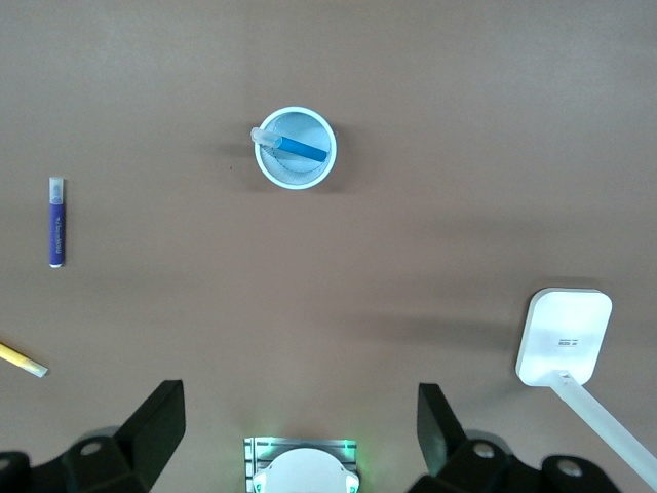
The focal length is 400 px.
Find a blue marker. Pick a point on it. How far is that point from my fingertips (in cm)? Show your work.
Where the fingertips would meet: at (304, 392), depth ≈ 16.4 cm
Blue marker: at (58, 223), depth ≈ 55.5 cm
Forward = object depth − fingertip depth = 55.5 − 16.4 = 39.1 cm
Right of the fingertips ≈ -37.4 cm
Down from the fingertips ≈ -9.5 cm
Straight-line distance = √(forward² + right² + down²) = √(39.1² + (-37.4)² + (-9.5)²) = 54.9 cm
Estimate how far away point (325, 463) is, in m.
0.667
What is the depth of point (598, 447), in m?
0.693
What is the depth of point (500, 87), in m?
0.508
